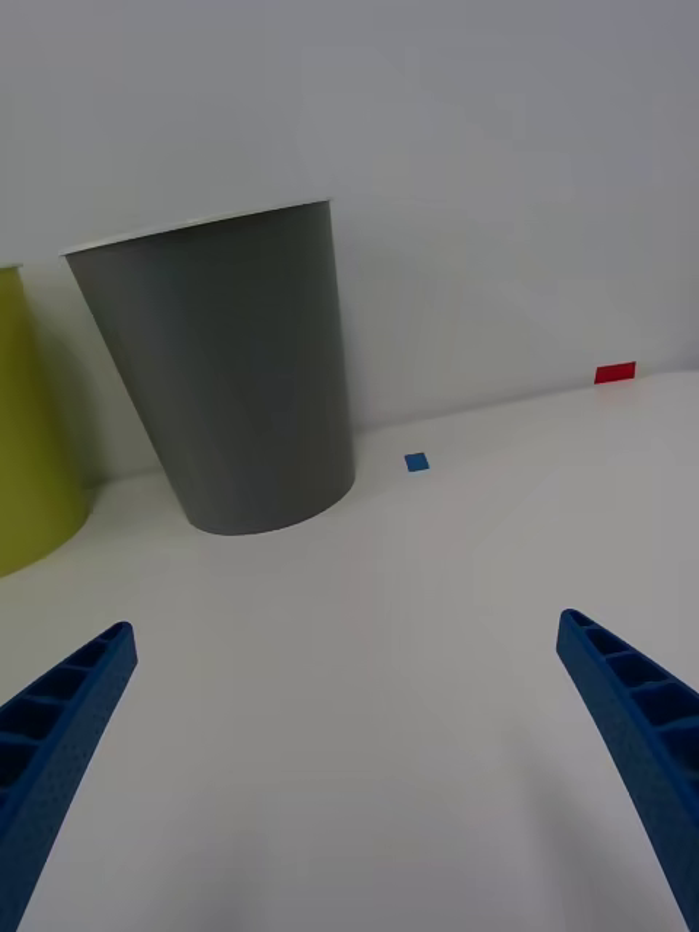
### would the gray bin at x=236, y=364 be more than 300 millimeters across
no

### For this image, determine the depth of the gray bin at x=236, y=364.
38.8 centimeters, roughly.

